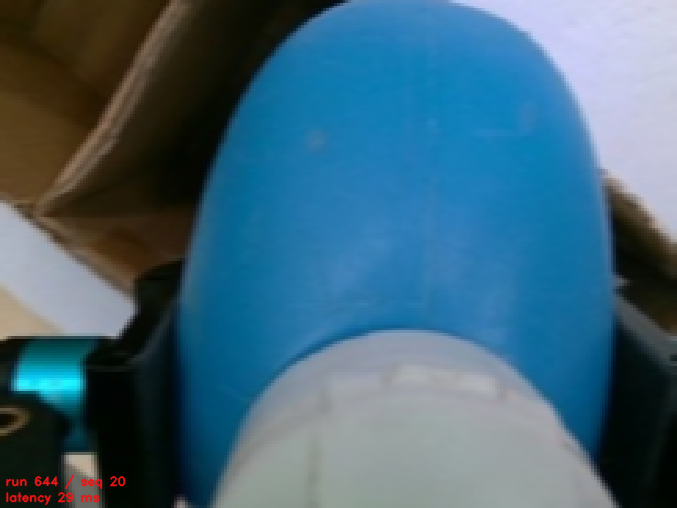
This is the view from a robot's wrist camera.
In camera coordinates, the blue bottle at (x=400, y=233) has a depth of 0.08 m.
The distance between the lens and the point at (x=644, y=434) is 0.08 m.
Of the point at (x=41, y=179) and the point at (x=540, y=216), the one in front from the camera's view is the point at (x=540, y=216).
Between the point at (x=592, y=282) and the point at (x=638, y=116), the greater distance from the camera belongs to the point at (x=638, y=116).
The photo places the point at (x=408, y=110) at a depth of 0.08 m.
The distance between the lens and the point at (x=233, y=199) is 0.09 m.
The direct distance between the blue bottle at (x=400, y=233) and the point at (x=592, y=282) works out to 0.03 m.
